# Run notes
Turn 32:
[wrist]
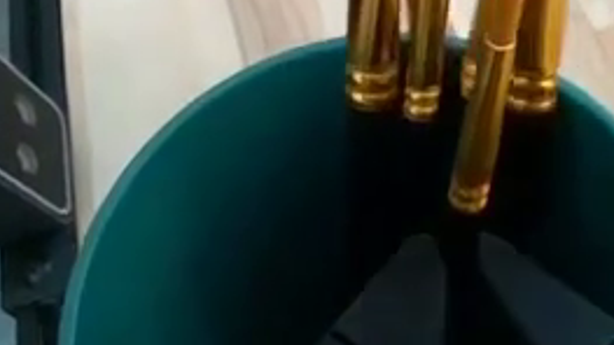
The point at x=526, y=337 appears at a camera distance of 73 mm.
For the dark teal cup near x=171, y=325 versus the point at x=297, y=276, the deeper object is the point at x=297, y=276.
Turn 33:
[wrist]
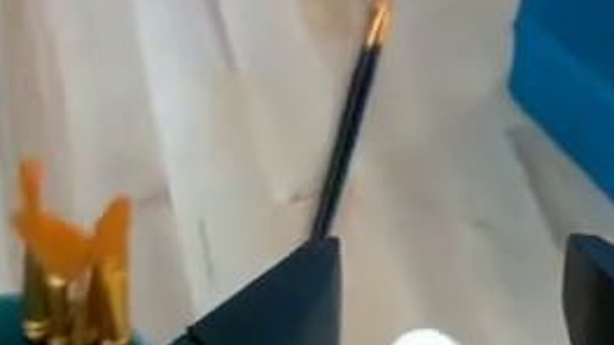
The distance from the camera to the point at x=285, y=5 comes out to 440 mm.
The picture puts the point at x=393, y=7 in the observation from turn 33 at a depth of 441 mm.
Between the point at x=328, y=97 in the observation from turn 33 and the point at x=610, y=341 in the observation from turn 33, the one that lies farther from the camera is the point at x=328, y=97 in the observation from turn 33.
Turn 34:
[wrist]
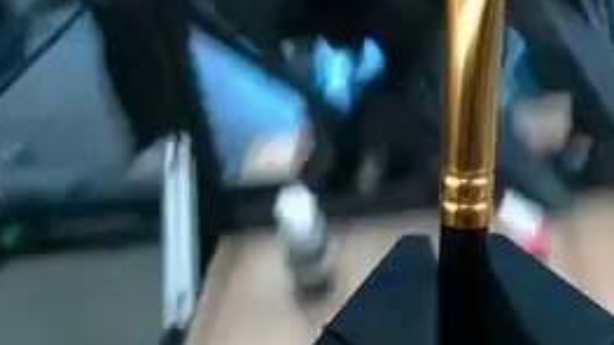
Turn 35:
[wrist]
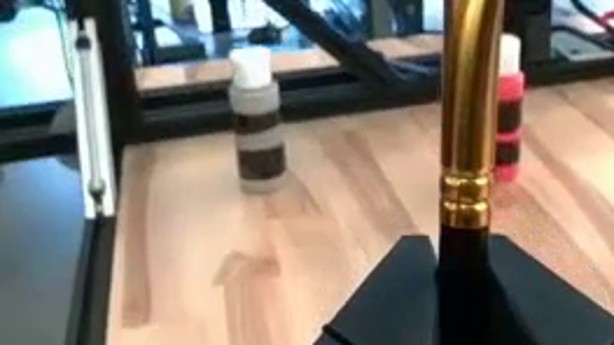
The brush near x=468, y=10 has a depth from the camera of 80 mm.
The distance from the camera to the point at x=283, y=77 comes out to 686 mm.
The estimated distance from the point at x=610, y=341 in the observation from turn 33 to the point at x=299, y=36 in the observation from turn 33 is 358 mm.
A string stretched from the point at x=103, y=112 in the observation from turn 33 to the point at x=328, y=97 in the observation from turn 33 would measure 116 mm.
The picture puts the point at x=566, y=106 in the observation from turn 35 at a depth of 629 mm.
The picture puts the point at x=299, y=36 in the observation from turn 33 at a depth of 430 mm.
